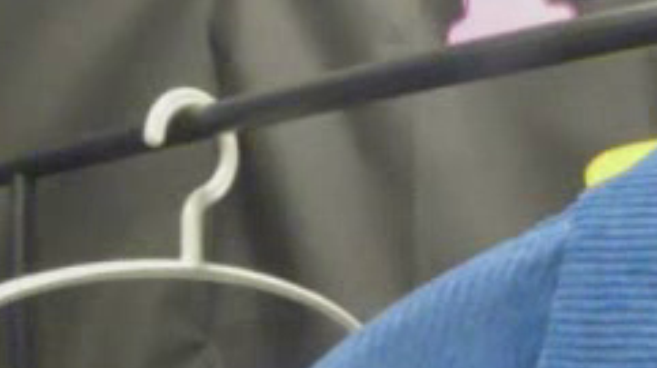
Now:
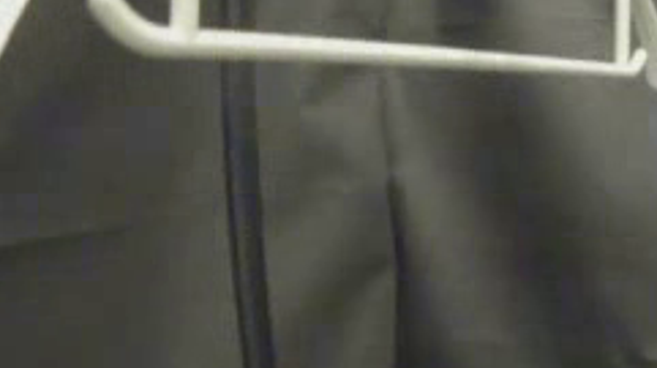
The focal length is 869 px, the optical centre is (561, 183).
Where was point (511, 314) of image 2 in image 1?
out of view
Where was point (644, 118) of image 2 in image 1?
out of view
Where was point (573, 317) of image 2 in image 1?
out of view
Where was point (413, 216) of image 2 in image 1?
out of view
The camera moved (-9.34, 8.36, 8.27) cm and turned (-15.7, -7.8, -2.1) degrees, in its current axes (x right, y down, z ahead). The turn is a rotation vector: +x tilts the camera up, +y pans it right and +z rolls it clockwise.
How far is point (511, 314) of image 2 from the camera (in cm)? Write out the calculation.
Same point in image 1: out of view, so can't triangulate
Depth ≈ 91.7 cm
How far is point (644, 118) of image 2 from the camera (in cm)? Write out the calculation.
Same point in image 1: out of view, so can't triangulate
Depth ≈ 87.9 cm
